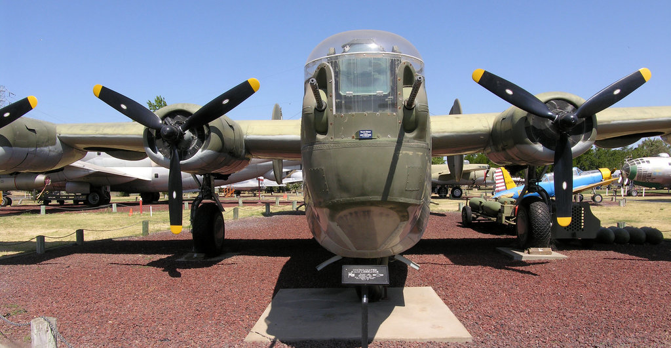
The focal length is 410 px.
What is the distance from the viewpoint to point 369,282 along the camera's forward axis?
13.6 ft

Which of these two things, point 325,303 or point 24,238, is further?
point 24,238

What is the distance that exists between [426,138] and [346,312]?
2.64 meters

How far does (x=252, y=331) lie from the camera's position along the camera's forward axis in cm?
509

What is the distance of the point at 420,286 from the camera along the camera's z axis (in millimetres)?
7023

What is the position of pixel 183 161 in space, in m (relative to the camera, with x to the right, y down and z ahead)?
(-3.11, -0.25, 8.37)

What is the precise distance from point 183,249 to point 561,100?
975cm

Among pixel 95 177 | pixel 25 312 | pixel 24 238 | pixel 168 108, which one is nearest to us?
pixel 25 312

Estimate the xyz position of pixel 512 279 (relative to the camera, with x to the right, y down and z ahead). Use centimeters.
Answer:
(322, 192, 744)

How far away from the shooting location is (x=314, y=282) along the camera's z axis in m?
7.28

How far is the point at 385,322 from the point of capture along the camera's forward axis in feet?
17.3

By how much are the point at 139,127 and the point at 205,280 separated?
444 cm

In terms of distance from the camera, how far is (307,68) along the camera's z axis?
224 inches

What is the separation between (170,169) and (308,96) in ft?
14.7

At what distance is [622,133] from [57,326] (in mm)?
11599

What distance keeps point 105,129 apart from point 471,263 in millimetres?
9036

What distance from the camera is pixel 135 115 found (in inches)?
325

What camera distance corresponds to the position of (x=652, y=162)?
32.0 metres

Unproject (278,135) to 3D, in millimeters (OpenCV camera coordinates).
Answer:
(-1341, -889, 9570)

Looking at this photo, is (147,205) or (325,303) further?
(147,205)

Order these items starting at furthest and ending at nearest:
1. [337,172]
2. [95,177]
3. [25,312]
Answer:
[95,177]
[25,312]
[337,172]

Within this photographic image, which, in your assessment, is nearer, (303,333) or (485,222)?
(303,333)

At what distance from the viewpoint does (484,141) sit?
9.51m
